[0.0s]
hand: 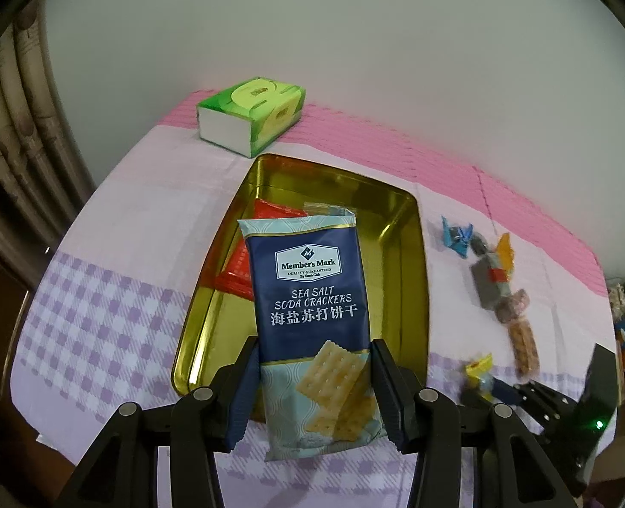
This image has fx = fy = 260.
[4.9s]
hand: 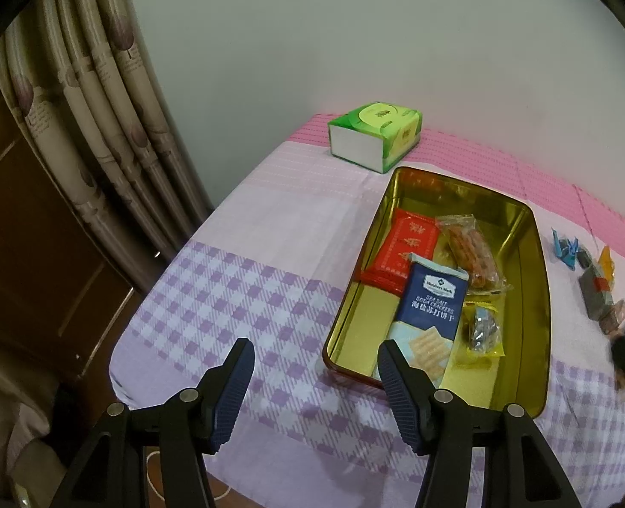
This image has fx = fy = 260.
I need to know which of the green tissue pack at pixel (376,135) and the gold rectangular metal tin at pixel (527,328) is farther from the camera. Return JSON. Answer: {"result": "green tissue pack"}
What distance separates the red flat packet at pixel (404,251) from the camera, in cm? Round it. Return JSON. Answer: {"result_cm": 25}
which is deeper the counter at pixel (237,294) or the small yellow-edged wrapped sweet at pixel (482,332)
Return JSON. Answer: {"result": "counter"}
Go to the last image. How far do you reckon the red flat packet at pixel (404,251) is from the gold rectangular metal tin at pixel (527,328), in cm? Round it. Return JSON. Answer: {"result_cm": 15}
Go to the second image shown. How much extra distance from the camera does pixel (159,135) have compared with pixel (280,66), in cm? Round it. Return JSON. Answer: {"result_cm": 23}
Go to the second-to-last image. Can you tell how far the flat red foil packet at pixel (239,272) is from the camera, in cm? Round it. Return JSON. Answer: {"result_cm": 22}
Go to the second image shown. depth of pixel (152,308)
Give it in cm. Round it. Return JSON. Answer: {"result_cm": 25}
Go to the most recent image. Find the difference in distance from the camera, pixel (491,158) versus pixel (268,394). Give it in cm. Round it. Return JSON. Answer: {"result_cm": 18}
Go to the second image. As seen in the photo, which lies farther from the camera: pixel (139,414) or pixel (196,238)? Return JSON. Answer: {"result": "pixel (196,238)"}
